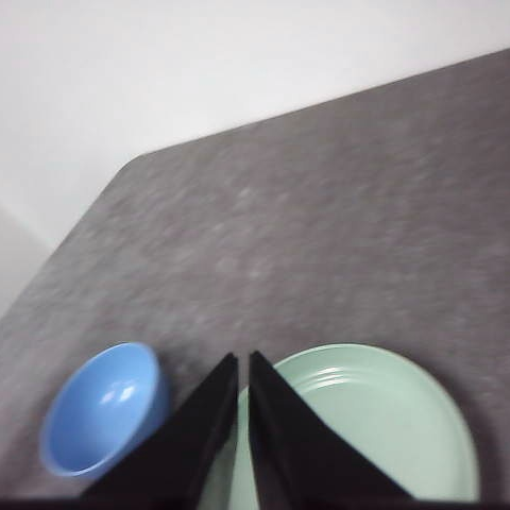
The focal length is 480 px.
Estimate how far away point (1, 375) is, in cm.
71.0
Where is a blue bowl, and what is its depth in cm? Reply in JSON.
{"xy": [102, 409], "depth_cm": 52.1}
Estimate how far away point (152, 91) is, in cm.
89.3
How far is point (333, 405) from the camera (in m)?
0.39
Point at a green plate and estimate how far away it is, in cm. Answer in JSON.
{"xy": [380, 424], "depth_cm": 35.5}
